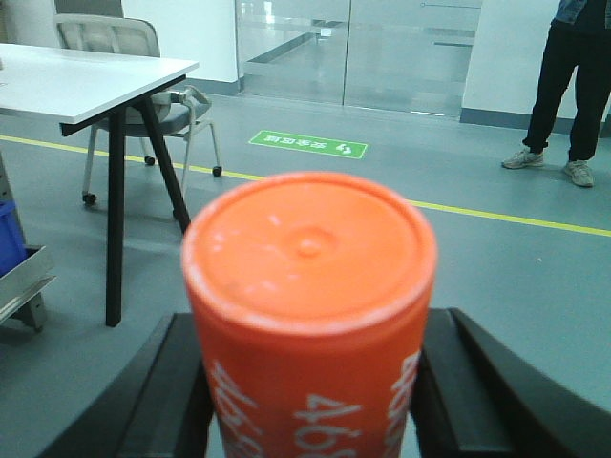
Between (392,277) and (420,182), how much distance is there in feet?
8.469

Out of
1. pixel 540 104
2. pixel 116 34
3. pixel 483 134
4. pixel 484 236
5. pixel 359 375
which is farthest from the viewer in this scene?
pixel 483 134

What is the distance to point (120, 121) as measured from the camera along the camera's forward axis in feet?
4.537

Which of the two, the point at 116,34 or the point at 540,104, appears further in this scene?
the point at 540,104

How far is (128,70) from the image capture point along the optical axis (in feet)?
5.087

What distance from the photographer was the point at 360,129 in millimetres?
3322

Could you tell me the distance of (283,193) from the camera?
90 mm

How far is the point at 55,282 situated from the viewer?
1.734m

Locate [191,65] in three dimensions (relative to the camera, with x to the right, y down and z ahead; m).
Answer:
(-0.406, -0.517, 1.668)

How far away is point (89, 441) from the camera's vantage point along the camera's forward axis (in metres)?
0.068

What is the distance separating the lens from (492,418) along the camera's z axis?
7.6cm

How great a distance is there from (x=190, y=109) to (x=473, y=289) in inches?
53.45

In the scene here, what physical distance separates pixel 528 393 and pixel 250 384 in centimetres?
4.2

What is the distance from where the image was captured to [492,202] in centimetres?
238.8

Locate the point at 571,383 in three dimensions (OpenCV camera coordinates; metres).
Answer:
(0.772, 0.501, 1.396)

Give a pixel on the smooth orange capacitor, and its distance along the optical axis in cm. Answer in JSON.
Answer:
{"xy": [311, 277], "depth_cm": 7.5}

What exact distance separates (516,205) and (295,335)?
8.313 feet
